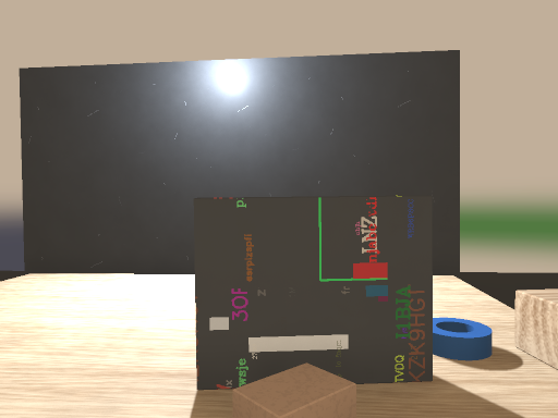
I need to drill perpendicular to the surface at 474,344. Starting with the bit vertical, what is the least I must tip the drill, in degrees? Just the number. 90
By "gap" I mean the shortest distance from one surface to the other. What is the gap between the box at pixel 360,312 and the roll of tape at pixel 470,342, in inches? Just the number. 1.3
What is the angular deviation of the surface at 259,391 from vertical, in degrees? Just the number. 90
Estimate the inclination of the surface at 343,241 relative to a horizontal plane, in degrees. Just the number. 90
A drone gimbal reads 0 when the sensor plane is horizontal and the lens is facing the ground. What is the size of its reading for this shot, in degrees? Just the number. 89
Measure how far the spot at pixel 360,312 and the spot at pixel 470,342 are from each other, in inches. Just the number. 4.5
